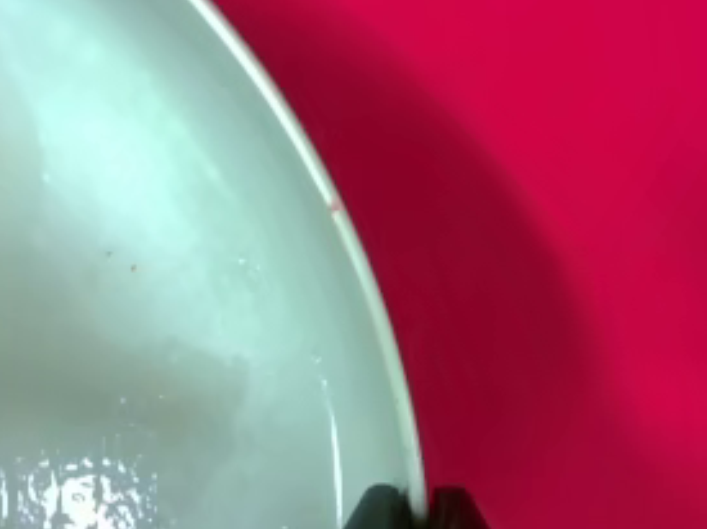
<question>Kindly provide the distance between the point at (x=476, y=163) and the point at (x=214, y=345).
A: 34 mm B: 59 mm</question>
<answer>B</answer>
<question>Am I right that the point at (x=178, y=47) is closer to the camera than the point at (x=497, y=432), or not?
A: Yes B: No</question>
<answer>A</answer>
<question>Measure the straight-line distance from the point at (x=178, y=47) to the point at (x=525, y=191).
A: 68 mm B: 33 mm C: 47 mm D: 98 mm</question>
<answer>A</answer>
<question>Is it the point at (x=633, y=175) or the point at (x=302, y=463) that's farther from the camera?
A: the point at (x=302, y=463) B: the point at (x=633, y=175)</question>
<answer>B</answer>
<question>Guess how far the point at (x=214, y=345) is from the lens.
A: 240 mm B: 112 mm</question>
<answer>B</answer>
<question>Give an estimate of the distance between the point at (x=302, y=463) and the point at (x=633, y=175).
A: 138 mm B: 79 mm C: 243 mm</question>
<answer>B</answer>
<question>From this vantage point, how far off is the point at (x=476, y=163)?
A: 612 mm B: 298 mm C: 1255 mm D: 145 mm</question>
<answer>D</answer>
